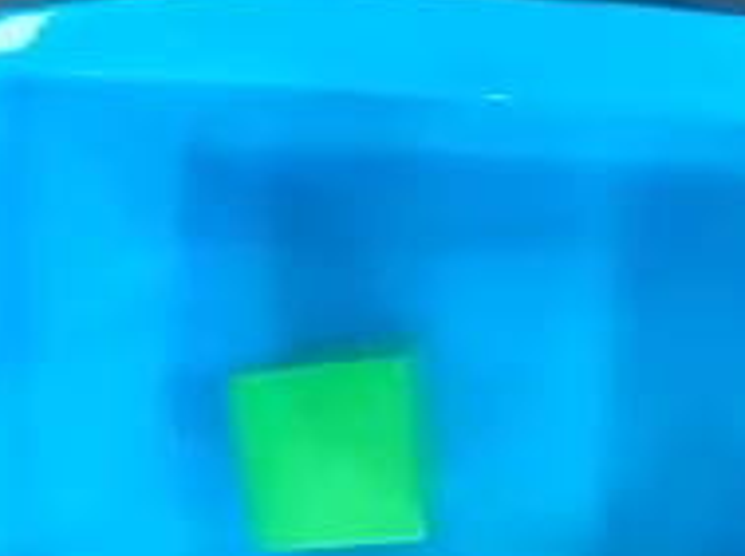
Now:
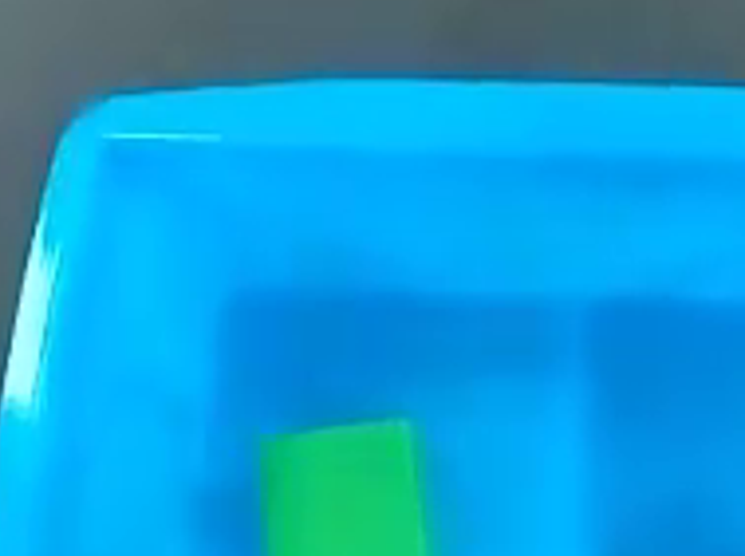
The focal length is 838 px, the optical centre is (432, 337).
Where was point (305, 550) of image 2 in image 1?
[289, 503]
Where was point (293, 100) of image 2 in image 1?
[243, 36]
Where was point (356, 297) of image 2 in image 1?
[341, 167]
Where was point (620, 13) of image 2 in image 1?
out of view
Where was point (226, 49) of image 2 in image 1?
out of view
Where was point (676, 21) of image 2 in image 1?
out of view
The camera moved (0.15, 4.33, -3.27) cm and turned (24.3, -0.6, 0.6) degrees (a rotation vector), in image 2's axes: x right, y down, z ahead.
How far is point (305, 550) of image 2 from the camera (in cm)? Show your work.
Match in image 1: (289, 503)
Lens distortion: small
Without the rotation = (289, 503) rotated by (-24.3, 0.6, -0.6) degrees = (274, 936)
Parallax in y = 936 - 550 = 386 px
Pixels from centre = 936 - 337 = 599 px
Depth = (focal length * move down - pixels from centre * move ahead) / parallax = (838 * 4.33 - 599 * (-3.27)) / 386 = (3628.54 - (-1958.73)) / 386 = 5587.27 / 386 = 14.5 cm
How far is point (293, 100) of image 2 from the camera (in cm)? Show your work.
Match in image 1: (243, 36)
Lens distortion: too large to triangulate
Depth by eye ≈ 12.8 cm
